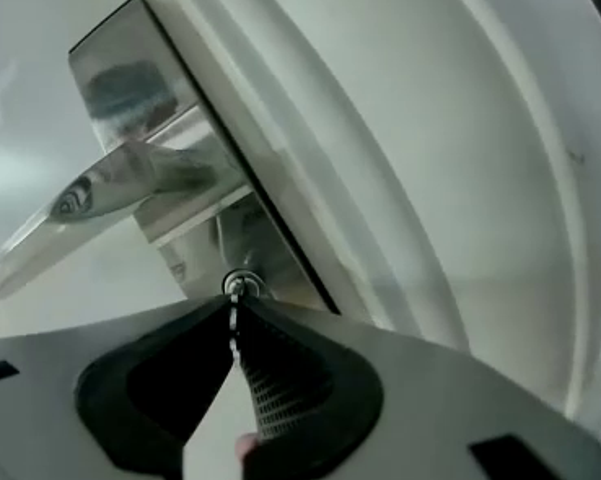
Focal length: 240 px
**Question:** Figure out whether the surface at (394, 241) or the lever handle at (96, 200) is nearer the camera.
Options: the surface at (394, 241) | the lever handle at (96, 200)
**Answer:** the lever handle at (96, 200)

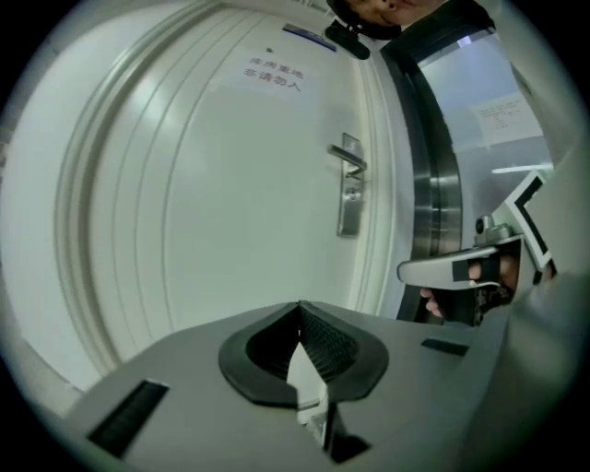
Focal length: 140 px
**Question:** Figure out whether the surface at (170, 183) or the surface at (236, 128) is nearer the camera.
Options: the surface at (170, 183) | the surface at (236, 128)
**Answer:** the surface at (170, 183)

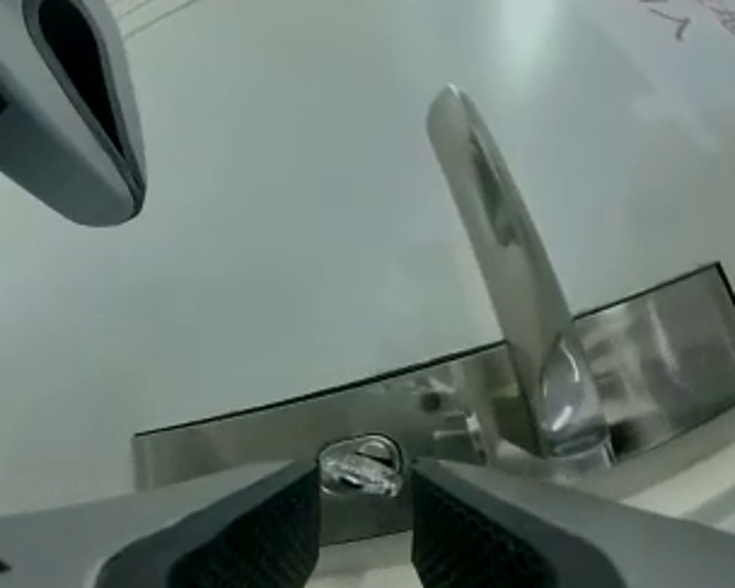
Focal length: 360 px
**Question:** Figure out whether the lever handle at (499, 238) or the surface at (366, 439) is nearer the camera.
Options: the surface at (366, 439) | the lever handle at (499, 238)
**Answer:** the lever handle at (499, 238)

